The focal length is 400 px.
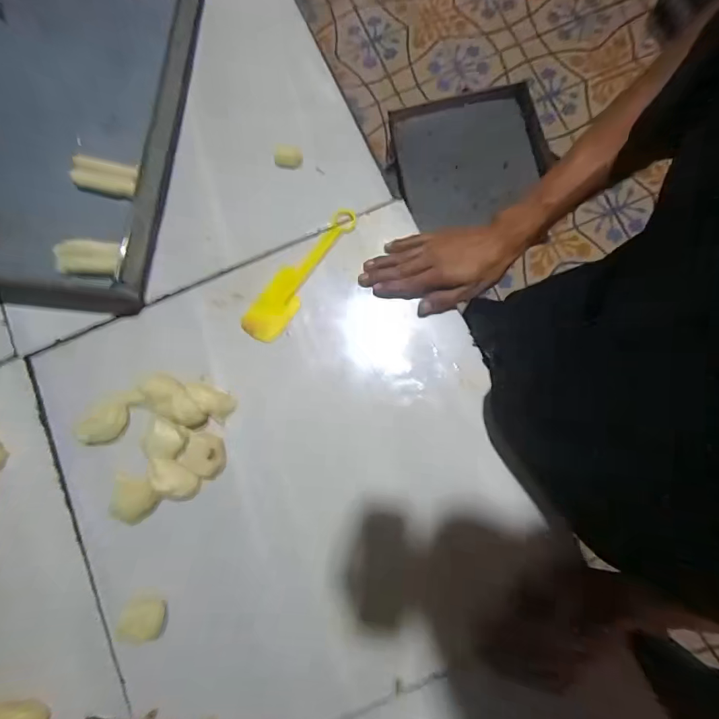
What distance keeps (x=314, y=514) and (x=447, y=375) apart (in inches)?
8.43

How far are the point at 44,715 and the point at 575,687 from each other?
1.756 feet

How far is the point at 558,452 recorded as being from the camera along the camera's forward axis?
411 mm

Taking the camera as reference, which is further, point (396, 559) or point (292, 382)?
point (292, 382)

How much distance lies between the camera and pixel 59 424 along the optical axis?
0.448m

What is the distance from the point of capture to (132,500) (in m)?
0.432

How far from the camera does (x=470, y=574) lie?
1.359 ft

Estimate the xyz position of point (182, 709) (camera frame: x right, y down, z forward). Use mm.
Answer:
(-182, 358, 407)

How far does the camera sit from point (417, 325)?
470mm

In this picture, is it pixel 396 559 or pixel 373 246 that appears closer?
pixel 396 559

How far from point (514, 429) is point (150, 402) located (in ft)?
1.318

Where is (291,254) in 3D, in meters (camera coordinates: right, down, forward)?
(-0.084, -0.129, 0.488)

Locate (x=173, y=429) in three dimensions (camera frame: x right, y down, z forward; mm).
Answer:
(-210, 79, 449)

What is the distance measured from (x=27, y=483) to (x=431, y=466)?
460 mm

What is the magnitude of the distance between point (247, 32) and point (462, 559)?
0.671 m

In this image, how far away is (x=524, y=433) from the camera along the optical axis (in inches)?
16.79

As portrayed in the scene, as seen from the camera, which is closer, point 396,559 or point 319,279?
point 396,559

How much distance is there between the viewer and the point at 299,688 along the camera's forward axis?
408 mm

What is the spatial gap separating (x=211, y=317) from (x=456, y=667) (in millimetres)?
458

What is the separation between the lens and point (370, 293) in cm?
47.9

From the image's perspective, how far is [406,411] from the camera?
18.18 inches
